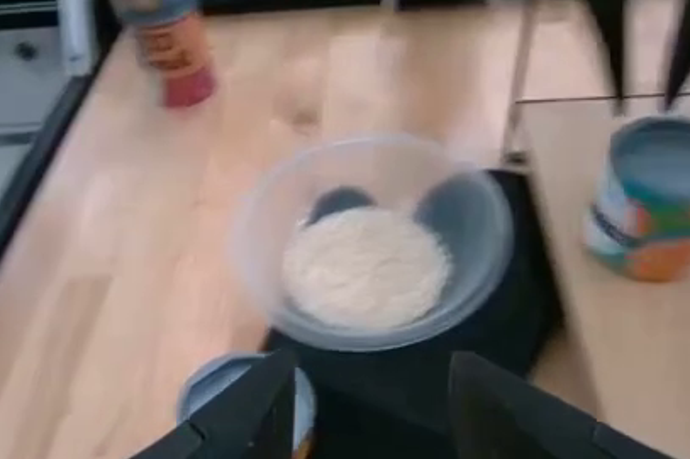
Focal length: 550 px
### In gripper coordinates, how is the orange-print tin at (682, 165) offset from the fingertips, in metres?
0.166m right / 0.020m up / 0.177m forward

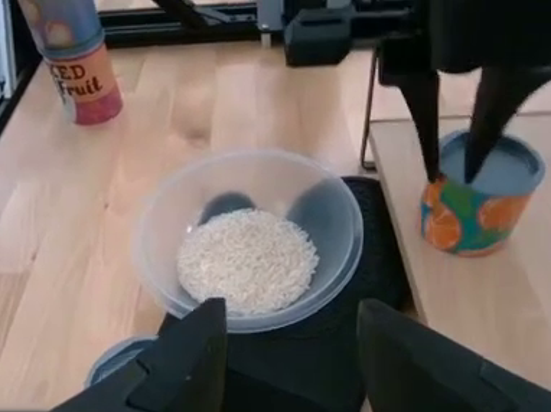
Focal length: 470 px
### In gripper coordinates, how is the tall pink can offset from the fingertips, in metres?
0.186m left / 0.075m up / 0.395m forward

